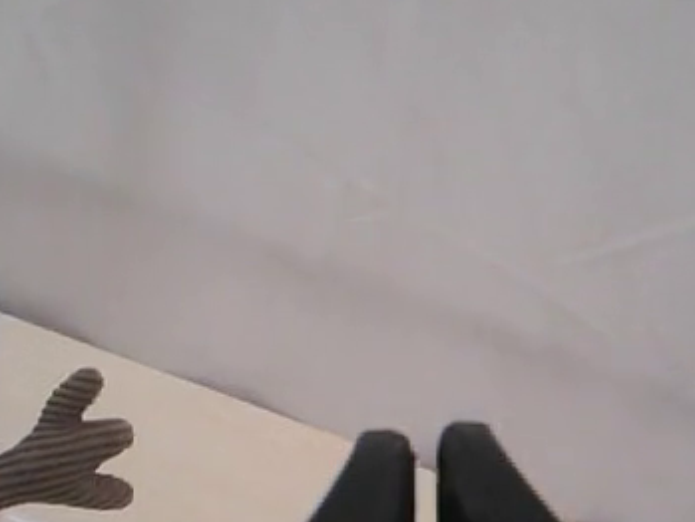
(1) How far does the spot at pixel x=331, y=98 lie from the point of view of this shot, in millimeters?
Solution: 681 millimeters.
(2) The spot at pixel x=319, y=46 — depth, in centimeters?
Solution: 67.1 centimeters.
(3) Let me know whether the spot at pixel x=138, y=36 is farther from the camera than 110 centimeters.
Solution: No.
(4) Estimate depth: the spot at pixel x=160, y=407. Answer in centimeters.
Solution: 69.8 centimeters.
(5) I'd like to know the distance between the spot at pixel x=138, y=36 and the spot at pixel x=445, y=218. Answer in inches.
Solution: 9.7 inches.
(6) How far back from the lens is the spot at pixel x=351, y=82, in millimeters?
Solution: 675 millimeters.
